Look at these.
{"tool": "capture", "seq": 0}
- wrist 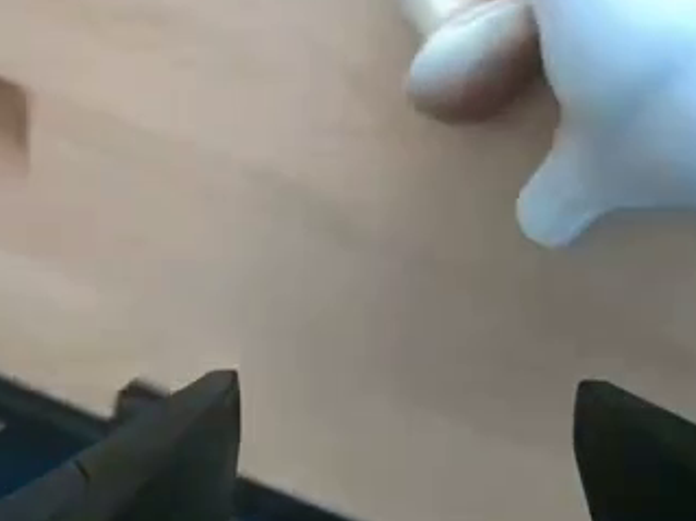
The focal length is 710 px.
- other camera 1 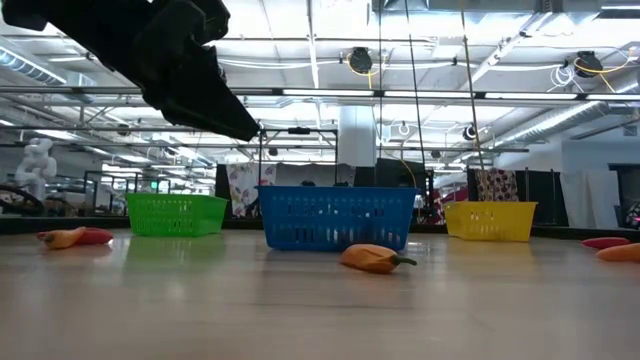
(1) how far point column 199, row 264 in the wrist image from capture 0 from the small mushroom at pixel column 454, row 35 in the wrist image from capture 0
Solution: approximately 8.8 cm
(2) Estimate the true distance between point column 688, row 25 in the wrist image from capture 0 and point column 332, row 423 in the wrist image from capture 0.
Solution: approximately 13.2 cm
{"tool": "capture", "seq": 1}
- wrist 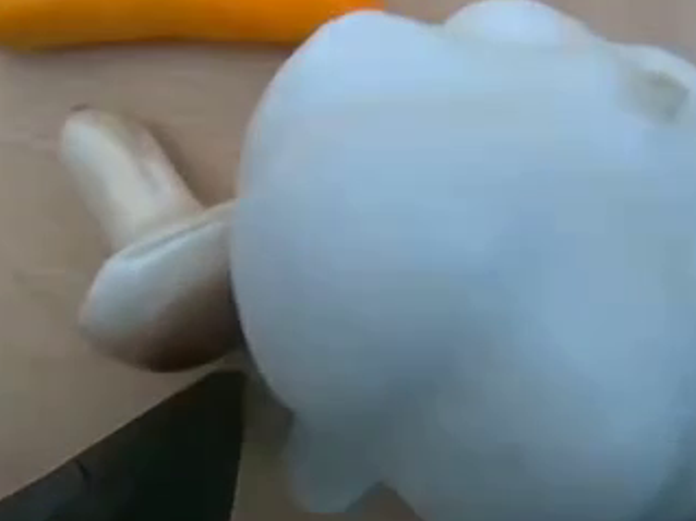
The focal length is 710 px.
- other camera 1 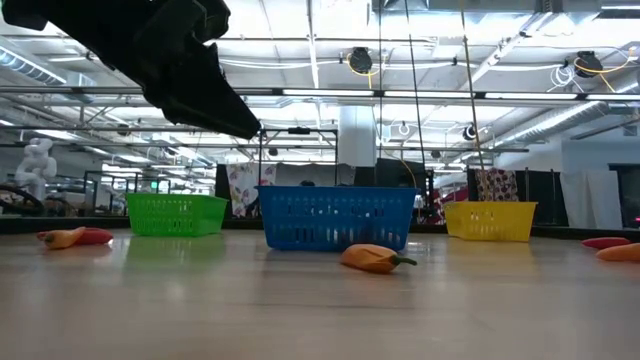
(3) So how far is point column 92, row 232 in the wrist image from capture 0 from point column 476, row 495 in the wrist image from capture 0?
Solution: approximately 12.1 cm
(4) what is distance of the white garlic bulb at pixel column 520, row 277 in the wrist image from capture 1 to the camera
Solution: approximately 5.9 cm
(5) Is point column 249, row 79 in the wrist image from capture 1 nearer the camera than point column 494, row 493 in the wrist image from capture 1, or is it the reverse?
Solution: point column 494, row 493 in the wrist image from capture 1
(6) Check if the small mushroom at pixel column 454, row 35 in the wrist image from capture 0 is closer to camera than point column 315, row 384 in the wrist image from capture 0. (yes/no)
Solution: yes
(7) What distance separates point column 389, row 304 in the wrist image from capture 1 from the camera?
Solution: approximately 5.9 cm
